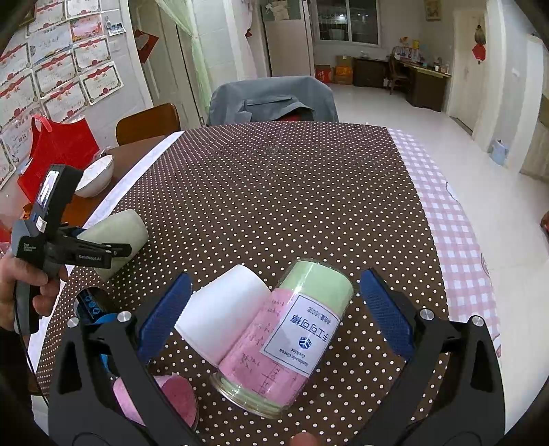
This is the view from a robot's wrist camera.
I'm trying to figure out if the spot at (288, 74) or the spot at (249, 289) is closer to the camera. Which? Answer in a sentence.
For the spot at (288, 74) versus the spot at (249, 289), closer to the camera is the spot at (249, 289).
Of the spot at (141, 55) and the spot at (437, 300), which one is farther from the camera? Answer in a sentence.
Comparing the spot at (141, 55) and the spot at (437, 300), the more distant object is the spot at (141, 55).
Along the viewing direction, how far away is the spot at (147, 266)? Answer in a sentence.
The distance from the camera to the spot at (147, 266) is 26.0 cm.
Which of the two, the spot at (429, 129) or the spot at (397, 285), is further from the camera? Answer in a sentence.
Ranking the spot at (429, 129) and the spot at (397, 285) by depth, the farther comes out as the spot at (429, 129).
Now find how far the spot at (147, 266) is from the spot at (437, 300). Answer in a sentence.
The distance of the spot at (437, 300) from the spot at (147, 266) is about 38.0 cm.
